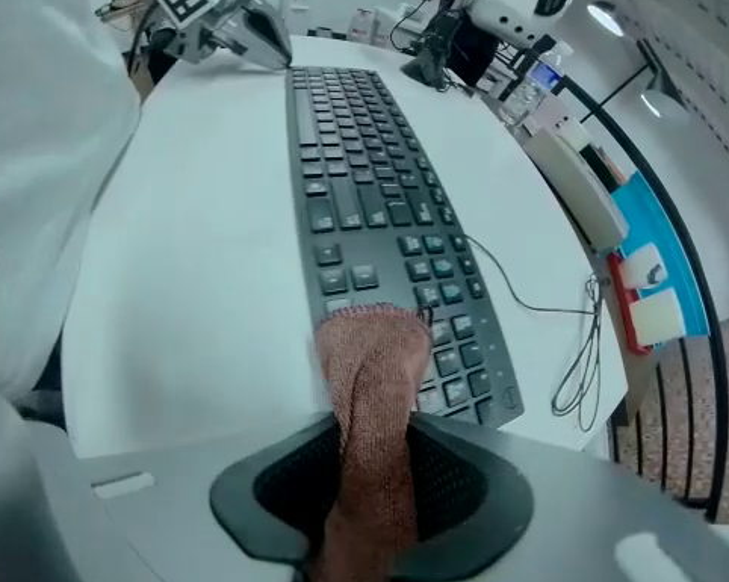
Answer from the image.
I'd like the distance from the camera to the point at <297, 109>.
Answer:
7.6 in
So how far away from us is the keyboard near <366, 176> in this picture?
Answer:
6.8 in
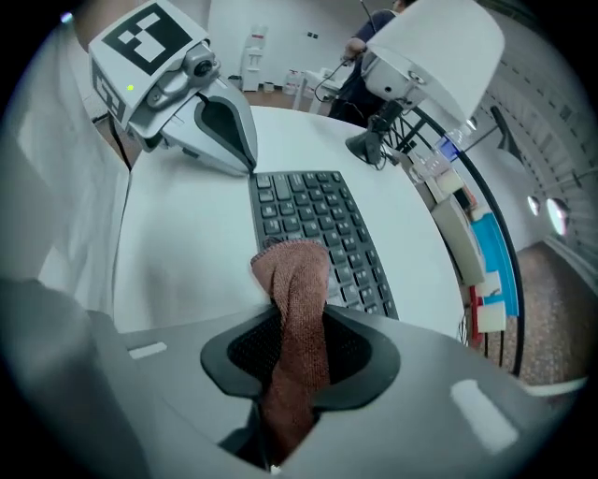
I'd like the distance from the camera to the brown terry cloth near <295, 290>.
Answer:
4.0 in
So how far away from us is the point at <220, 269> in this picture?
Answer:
4.8 in
